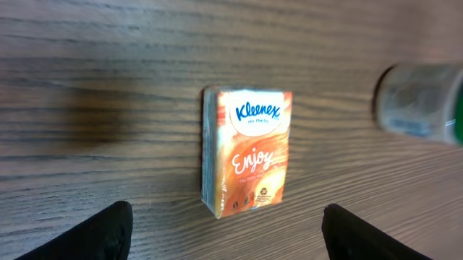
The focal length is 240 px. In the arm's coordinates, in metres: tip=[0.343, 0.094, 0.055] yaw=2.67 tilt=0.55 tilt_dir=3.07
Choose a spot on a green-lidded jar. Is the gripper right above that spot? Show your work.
Green-lidded jar: at (418, 94)
Where the gripper would land: (182, 165)
Offset right in the picture ≈ 0.195 m
Offset up in the picture ≈ 0.041 m
Picture right, in the arm's axes = (cos(yaw), sin(yaw)) = (cos(2.67), sin(2.67)) = (-0.891, 0.454)
Picture up, in the arm's axes = (-sin(yaw), cos(yaw)) = (-0.454, -0.891)
Move = offset right × picture right + offset up × picture up = 0.195 × (-0.891, 0.454) + 0.041 × (-0.454, -0.891) = (-0.192, 0.052) m
New position = tip + move = (0.343, 0.094) + (-0.192, 0.052) = (0.151, 0.146) m
Distance to move = √((-0.192)² + 0.052²) = 0.199 m
Lined up (within 0.02 m)? 0.199 ≥ 0.02, so no
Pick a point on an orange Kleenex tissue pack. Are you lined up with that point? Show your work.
Orange Kleenex tissue pack: at (247, 115)
Where the gripper would land: (182, 165)
Offset right in the picture ≈ 0.030 m
Offset up in the picture ≈ 0.033 m
Picture right, in the arm's axes = (cos(yaw), sin(yaw)) = (cos(2.67), sin(2.67)) = (-0.891, 0.454)
Picture up, in the arm's axes = (-sin(yaw), cos(yaw)) = (-0.454, -0.891)
Move = offset right × picture right + offset up × picture up = 0.030 × (-0.891, 0.454) + 0.033 × (-0.454, -0.891) = (-0.042, -0.016) m
New position = tip + move = (0.343, 0.094) + (-0.042, -0.016) = (0.301, 0.078) m
Distance to move = √((-0.042)² + (-0.016)²) = 0.045 m
Lined up (within 0.02 m)? 0.045 ≥ 0.02, so no
